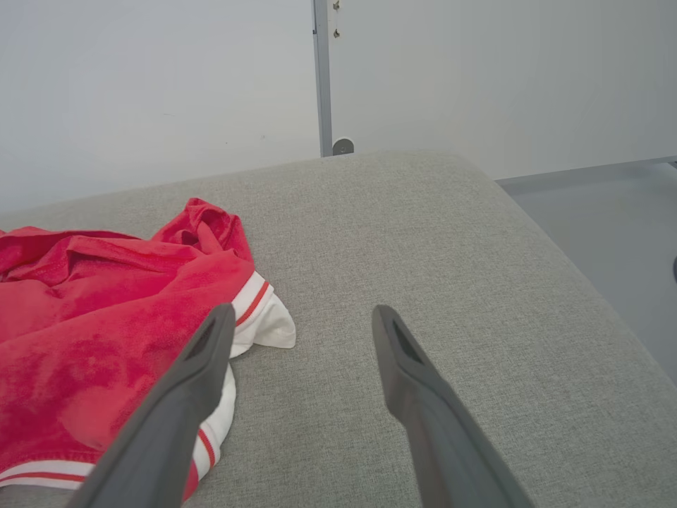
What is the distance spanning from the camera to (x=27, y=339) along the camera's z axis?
0.587ft

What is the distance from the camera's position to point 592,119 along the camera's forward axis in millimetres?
804

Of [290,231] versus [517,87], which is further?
[517,87]

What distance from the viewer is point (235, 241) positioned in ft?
1.00

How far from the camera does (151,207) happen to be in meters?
0.37

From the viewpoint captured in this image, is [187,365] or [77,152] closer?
[187,365]

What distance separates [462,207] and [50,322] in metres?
0.37

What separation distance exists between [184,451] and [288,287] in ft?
0.71

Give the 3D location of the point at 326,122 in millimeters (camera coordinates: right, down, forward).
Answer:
(-23, -240, 640)

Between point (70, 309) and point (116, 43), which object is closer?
point (70, 309)

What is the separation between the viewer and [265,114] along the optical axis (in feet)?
1.88

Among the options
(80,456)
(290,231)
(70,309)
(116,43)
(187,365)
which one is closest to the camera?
(187,365)

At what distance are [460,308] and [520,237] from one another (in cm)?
11.7

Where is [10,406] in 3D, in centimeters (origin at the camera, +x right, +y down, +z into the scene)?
(-18.7, 8.8, 17.5)

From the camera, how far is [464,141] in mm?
765

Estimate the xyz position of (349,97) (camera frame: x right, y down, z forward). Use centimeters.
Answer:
(1.9, -28.3, 63.8)

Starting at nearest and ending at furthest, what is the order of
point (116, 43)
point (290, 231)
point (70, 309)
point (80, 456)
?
1. point (80, 456)
2. point (70, 309)
3. point (290, 231)
4. point (116, 43)

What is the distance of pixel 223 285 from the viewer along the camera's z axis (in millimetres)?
198

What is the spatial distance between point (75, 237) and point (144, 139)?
14.18 inches

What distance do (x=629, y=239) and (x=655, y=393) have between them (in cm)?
76.4

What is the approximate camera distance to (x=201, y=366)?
81mm

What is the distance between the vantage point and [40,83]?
1.473 feet

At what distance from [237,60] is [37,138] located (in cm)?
34.4
